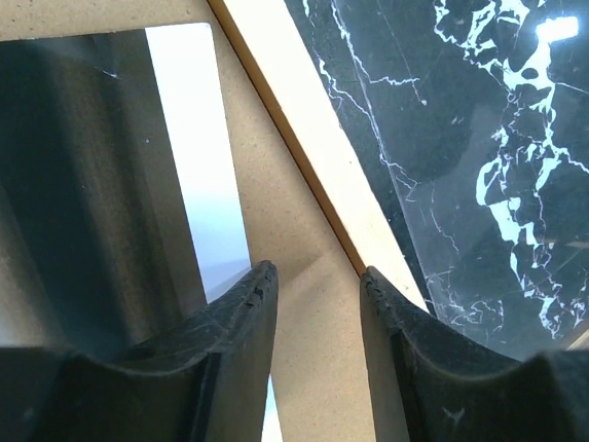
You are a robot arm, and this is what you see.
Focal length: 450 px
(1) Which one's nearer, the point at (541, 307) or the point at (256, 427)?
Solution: the point at (256, 427)
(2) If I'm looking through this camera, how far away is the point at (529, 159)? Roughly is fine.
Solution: approx. 20 centimetres
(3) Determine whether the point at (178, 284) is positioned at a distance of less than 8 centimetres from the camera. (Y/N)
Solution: N
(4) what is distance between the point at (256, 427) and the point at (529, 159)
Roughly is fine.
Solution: approx. 17 centimetres
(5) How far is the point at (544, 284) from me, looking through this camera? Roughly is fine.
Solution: approx. 24 centimetres
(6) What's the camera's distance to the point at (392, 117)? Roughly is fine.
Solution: approx. 16 centimetres
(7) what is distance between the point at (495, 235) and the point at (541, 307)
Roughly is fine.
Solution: approx. 7 centimetres
